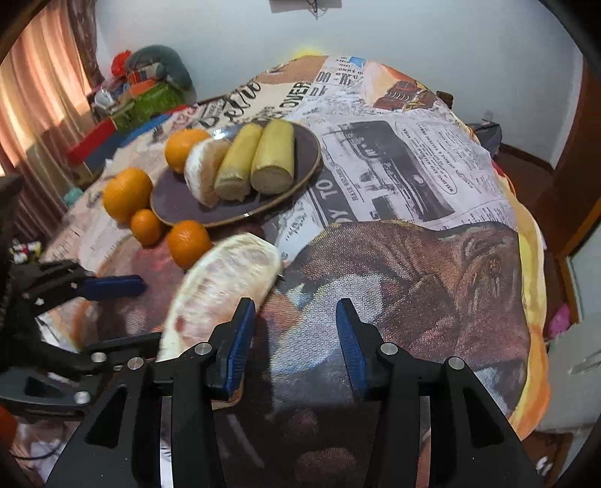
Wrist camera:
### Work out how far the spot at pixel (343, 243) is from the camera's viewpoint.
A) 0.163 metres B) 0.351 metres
A

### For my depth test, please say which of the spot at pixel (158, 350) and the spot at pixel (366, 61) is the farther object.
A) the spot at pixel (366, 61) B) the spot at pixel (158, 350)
A

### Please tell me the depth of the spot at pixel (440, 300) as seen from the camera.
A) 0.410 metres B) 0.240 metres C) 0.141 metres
C

